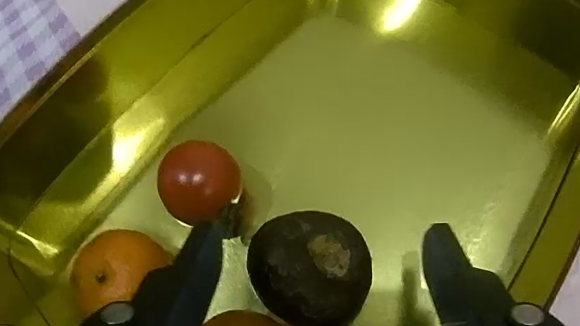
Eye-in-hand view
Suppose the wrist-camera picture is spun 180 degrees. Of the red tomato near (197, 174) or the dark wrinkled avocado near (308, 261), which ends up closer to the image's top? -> The dark wrinkled avocado
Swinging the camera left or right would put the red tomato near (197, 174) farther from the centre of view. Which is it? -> Right
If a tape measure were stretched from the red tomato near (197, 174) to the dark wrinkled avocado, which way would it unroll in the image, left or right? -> Right
